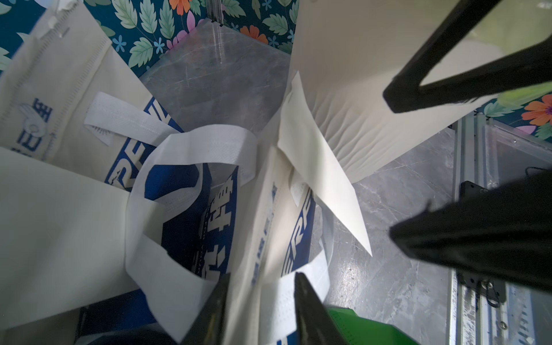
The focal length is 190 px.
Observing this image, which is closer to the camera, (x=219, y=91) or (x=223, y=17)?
(x=219, y=91)

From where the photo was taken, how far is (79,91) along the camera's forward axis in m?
0.135

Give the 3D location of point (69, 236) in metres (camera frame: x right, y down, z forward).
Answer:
(-0.127, 0.038, 0.124)

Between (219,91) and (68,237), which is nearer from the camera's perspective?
(68,237)

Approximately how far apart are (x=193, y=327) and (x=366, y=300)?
337 millimetres

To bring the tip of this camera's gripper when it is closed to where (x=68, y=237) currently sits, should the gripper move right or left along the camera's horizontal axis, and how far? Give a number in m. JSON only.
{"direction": "left", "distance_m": 0.128}

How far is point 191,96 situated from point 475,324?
2.166 feet

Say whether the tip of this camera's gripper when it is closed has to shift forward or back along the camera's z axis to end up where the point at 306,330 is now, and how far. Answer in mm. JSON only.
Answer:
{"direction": "back", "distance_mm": 30}

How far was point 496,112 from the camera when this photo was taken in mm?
488

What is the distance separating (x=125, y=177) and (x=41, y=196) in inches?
2.65

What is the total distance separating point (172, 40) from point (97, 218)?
0.533 metres

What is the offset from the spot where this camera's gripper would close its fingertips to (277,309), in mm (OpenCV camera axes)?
(5, 14, 2)

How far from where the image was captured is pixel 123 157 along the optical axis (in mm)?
173

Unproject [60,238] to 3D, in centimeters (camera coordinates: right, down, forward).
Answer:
(-12.8, 3.7, 12.0)

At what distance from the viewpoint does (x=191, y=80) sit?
470 mm

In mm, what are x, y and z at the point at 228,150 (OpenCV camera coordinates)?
(-25, -14, 124)

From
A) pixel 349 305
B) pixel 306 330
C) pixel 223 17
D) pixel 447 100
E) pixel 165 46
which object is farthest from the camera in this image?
pixel 223 17

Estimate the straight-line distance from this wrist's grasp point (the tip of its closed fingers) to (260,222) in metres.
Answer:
0.027

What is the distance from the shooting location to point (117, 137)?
166 millimetres

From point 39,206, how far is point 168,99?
385mm

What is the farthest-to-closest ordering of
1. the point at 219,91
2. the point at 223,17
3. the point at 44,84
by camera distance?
1. the point at 223,17
2. the point at 219,91
3. the point at 44,84

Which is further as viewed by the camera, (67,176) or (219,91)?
(219,91)

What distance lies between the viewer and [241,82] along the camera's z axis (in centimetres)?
48.4

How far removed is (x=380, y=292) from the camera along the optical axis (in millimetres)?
315

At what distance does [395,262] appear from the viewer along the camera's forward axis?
13.24 inches

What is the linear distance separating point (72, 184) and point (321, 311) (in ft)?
0.521

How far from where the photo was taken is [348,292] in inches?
12.19
